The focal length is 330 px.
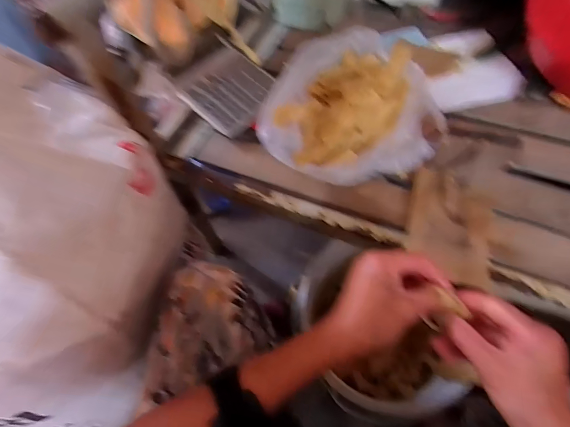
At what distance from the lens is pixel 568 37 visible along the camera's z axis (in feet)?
1.29

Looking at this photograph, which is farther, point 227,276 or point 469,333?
point 227,276

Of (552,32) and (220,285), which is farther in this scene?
(552,32)

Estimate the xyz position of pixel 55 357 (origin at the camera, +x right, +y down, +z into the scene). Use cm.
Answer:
(-15.7, 9.9, 22.2)

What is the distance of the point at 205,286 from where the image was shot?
299 mm

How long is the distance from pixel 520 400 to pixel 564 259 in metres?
0.21

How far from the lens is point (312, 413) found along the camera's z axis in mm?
588

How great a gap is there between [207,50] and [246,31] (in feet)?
0.51

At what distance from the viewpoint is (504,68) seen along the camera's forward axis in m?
0.51

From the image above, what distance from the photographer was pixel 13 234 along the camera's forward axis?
139mm

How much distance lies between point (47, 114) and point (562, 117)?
24.98 inches

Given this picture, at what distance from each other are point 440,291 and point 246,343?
0.588ft

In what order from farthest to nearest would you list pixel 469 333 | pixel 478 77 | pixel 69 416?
pixel 478 77
pixel 69 416
pixel 469 333

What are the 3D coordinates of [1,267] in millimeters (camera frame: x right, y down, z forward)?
(-125, 24, 143)

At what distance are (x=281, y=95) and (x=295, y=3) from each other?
10.80 inches

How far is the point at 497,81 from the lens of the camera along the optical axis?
50.6 cm

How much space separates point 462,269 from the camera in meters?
0.35

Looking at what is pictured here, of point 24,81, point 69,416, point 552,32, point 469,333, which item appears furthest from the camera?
point 552,32

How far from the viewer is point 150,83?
0.87 m

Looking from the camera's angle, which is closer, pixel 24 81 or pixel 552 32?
pixel 24 81

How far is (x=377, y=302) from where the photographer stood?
0.26m

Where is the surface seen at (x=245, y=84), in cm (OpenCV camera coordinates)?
(-6.1, -19.6, 49.6)

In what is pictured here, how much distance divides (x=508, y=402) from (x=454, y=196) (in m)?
0.23
